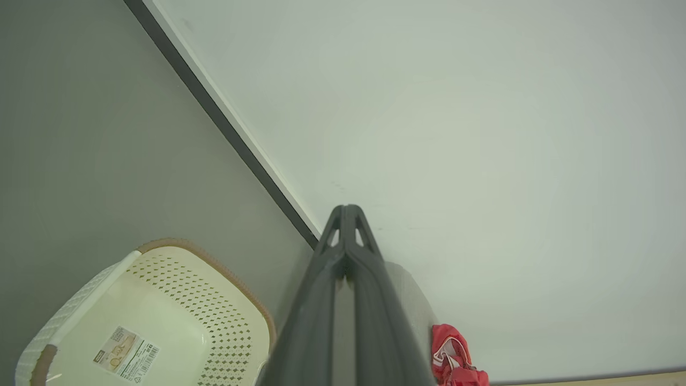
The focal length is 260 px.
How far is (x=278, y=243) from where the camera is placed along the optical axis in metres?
0.773

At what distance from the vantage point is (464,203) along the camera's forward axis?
2.262 ft

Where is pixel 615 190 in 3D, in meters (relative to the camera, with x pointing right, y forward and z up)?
(0.668, 0.606, 0.034)

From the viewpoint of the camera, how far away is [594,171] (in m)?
0.588

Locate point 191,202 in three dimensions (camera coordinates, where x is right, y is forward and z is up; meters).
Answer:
(-0.338, 0.576, 0.004)

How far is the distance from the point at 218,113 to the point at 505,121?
0.656 metres

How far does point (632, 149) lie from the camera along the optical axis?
1.777ft

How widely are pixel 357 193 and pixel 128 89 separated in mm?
555

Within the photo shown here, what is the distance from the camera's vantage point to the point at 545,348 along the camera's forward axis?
997 mm

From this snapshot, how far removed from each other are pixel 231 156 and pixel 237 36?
0.947 ft

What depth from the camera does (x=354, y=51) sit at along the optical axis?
505 mm

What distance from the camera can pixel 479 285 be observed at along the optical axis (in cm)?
88.2

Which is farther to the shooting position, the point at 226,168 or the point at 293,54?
the point at 226,168

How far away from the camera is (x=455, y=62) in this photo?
0.494 meters

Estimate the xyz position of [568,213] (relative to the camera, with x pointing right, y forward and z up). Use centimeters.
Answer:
(59.4, 66.6, -2.4)

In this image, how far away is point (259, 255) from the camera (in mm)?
709

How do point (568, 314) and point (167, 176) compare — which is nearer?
point (167, 176)

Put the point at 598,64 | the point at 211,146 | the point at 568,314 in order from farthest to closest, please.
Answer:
the point at 568,314 > the point at 211,146 > the point at 598,64

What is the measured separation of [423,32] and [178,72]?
531 millimetres

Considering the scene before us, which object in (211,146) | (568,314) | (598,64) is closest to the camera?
(598,64)

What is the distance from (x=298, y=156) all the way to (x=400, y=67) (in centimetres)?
31.2

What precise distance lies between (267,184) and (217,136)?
174mm

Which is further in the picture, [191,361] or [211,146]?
[211,146]
